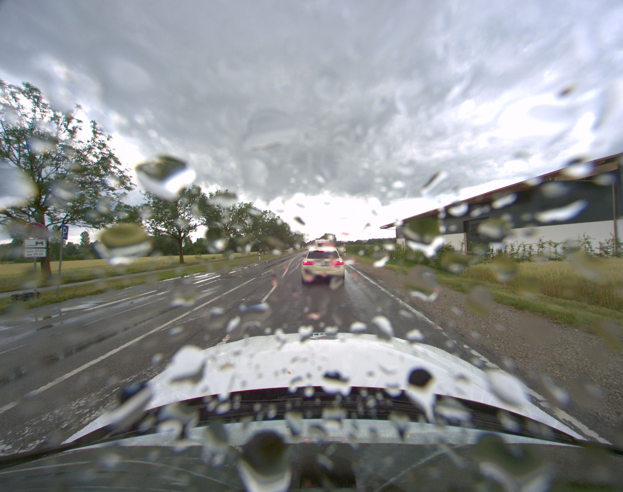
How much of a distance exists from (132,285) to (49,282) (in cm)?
739

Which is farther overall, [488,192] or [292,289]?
[488,192]

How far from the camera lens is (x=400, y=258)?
23.2 m

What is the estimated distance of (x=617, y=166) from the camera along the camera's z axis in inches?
736

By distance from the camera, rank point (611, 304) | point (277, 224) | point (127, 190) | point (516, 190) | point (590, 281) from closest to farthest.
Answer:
point (611, 304), point (590, 281), point (127, 190), point (516, 190), point (277, 224)

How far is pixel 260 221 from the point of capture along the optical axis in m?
54.5

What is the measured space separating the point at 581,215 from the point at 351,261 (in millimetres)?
21560

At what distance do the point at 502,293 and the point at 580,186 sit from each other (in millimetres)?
25037

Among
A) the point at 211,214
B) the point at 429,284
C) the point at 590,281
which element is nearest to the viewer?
the point at 590,281

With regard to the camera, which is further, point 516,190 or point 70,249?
point 516,190

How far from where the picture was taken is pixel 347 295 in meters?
8.89

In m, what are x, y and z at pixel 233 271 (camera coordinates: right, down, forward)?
(-5.99, 1.90, 16.86)

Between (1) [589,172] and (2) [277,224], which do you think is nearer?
(1) [589,172]

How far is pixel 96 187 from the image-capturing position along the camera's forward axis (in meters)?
16.3

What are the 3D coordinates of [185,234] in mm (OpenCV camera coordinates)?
(-16988, -1323, 30381)

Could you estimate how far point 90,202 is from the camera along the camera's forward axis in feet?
60.2

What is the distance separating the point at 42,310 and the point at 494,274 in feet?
54.8

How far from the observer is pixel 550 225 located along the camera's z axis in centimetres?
2454

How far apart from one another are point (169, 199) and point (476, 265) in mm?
31703

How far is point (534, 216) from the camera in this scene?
26262 mm

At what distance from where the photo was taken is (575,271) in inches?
307

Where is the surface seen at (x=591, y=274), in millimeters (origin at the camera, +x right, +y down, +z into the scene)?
(7945, 858, 6708)

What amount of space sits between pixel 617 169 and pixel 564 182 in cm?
412
